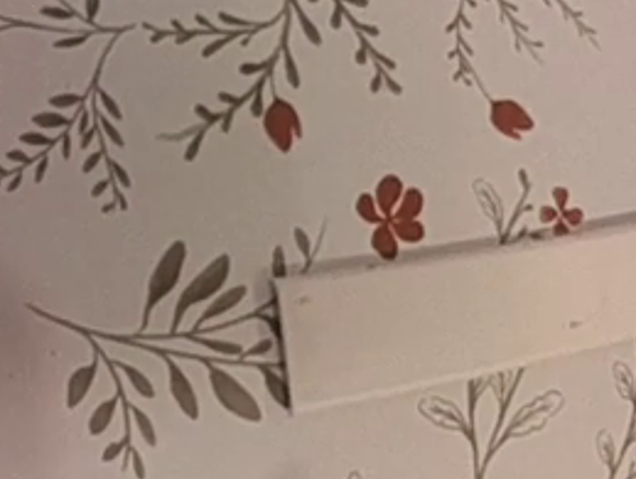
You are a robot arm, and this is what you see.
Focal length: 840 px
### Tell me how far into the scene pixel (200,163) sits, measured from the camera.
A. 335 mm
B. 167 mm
B

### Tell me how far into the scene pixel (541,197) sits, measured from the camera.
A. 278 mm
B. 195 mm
B

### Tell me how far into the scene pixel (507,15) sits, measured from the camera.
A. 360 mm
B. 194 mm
B

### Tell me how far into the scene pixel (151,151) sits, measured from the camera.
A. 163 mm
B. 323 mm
A

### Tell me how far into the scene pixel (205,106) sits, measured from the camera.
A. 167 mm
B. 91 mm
A

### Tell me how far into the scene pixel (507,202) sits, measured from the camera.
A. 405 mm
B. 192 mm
B

